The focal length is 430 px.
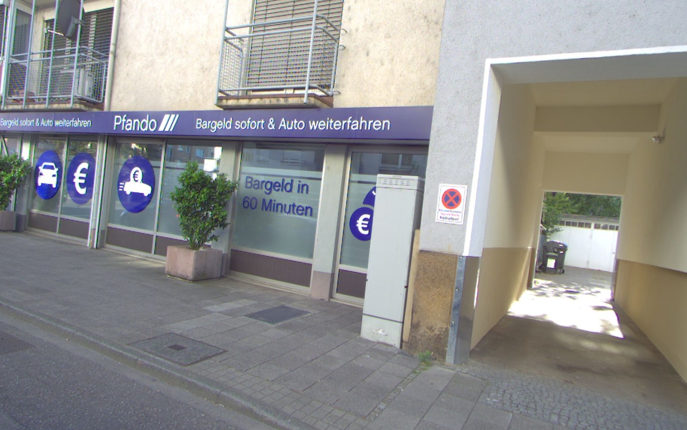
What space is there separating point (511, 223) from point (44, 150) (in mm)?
11612

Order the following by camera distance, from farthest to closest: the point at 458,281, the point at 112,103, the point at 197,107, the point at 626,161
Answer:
the point at 626,161 > the point at 112,103 > the point at 197,107 > the point at 458,281

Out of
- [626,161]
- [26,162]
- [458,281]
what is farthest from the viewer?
[626,161]

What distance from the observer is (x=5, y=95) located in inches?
422

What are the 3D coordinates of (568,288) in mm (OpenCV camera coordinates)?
(7905, 2500, 15270)

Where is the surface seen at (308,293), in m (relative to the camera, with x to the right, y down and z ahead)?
(-0.58, 1.25, 7.12)

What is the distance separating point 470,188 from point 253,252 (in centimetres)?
434

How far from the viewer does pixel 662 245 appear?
22.8 feet

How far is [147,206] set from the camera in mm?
9075

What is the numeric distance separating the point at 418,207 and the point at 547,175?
33.9 ft

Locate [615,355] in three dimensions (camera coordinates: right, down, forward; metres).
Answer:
(3.69, 1.84, 5.86)

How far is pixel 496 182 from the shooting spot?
555 cm

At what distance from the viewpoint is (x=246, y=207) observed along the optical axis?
26.3 feet

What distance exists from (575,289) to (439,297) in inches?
504

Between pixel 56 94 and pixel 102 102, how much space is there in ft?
3.34

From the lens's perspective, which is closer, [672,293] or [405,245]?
[405,245]

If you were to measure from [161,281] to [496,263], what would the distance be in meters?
5.26

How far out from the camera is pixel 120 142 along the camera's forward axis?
9.52m

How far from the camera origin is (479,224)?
4636mm

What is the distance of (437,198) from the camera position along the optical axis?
15.5ft

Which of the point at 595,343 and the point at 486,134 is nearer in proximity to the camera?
the point at 486,134

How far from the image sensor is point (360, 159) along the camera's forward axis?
7259mm
